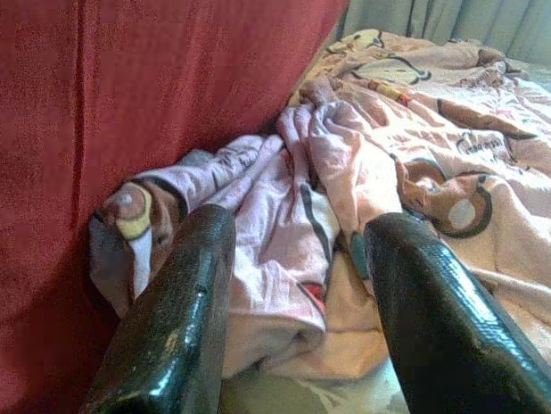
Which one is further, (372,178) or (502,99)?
(502,99)

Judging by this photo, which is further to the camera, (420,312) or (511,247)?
(511,247)

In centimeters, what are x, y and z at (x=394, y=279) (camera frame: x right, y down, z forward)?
(2.7, 1.7, 8.3)

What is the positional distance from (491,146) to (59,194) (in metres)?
0.727

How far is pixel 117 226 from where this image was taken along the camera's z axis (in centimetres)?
27.6

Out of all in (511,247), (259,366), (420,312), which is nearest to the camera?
(420,312)

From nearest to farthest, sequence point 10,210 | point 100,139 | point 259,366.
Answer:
point 10,210 < point 100,139 < point 259,366

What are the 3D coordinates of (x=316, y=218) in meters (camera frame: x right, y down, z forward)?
(0.043, 0.012, 0.382)

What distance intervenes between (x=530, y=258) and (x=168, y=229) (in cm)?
41.0

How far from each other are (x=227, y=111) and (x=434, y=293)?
43.5cm

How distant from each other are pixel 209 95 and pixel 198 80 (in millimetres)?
53

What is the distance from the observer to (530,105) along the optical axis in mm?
927

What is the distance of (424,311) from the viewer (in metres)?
0.067

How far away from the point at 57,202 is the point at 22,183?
39mm

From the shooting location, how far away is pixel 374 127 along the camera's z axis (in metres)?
0.698

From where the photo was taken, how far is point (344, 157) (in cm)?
43.2

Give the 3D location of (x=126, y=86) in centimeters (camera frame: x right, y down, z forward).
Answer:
(-9.4, -7.6, 22.5)

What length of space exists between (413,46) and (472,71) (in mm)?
198

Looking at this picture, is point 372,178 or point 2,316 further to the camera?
point 372,178

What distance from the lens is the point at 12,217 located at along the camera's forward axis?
0.186m

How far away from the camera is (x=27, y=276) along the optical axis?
0.735 ft

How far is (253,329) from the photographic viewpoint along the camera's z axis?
295 millimetres

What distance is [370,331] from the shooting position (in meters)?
0.336
